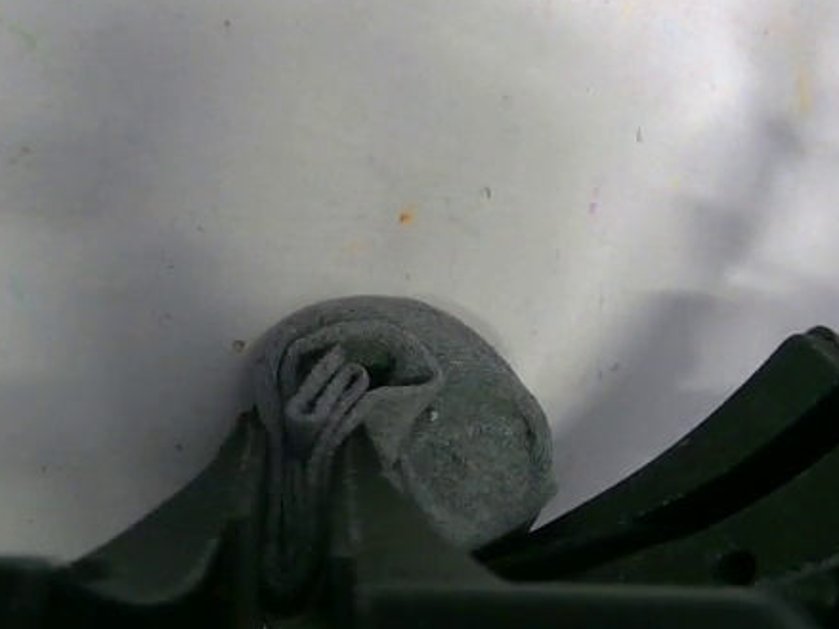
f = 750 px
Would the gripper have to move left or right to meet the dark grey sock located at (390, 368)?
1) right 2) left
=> 1
